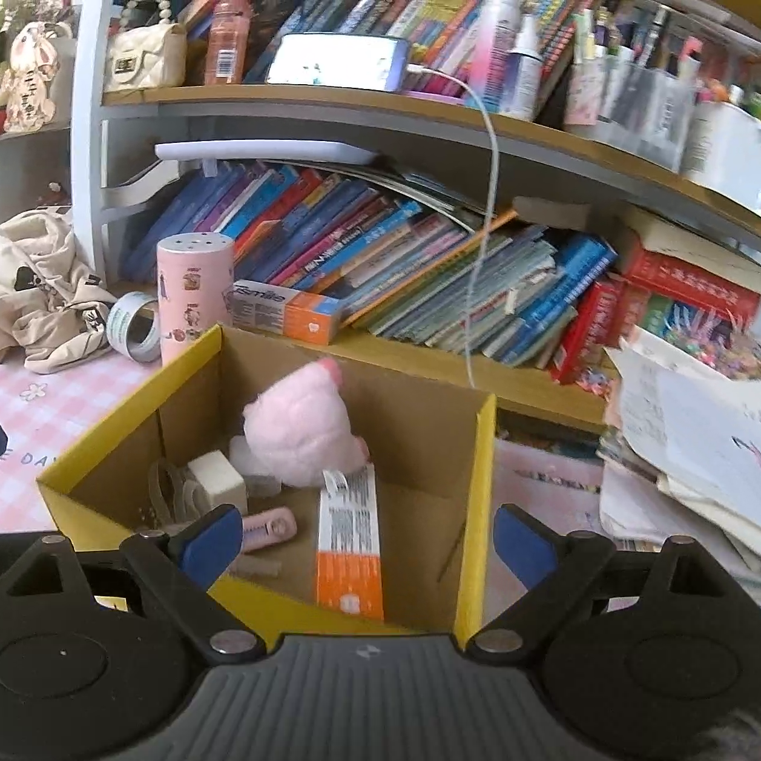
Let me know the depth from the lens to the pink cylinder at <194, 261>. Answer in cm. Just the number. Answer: 40.7
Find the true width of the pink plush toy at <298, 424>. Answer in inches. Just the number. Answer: 2.9
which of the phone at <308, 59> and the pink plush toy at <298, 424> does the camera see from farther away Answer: phone
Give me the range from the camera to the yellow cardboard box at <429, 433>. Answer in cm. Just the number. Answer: 37.6
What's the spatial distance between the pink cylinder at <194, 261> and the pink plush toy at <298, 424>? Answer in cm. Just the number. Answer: 22.7
